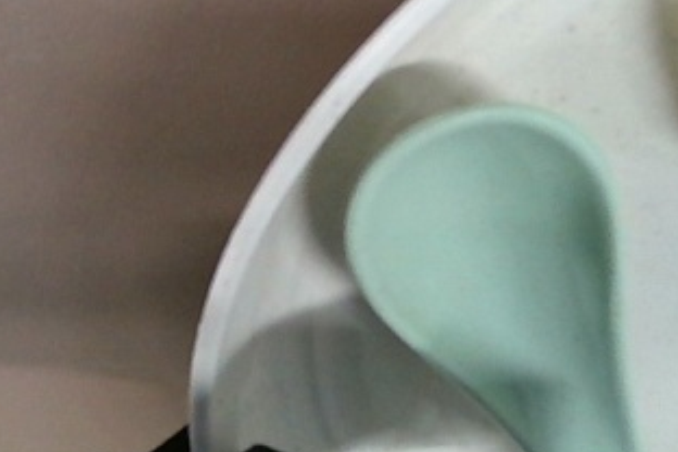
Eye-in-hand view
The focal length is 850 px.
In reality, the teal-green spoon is 0.039 m wide.
